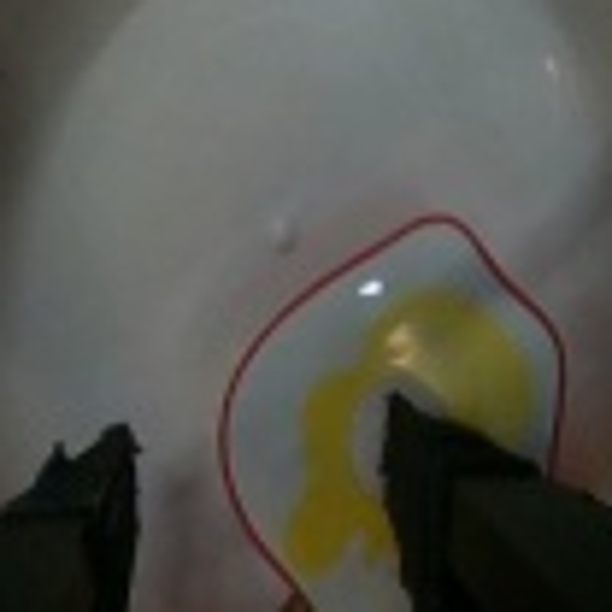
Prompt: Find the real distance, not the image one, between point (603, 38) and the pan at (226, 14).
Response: 6 cm

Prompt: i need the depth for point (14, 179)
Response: 15 cm

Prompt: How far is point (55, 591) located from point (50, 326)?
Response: 7 cm

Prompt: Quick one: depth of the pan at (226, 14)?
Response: 15 cm

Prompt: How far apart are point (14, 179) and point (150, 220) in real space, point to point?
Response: 2 cm

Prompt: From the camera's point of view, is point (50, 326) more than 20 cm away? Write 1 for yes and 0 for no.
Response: 0

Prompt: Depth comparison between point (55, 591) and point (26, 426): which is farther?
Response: Point (26, 426)

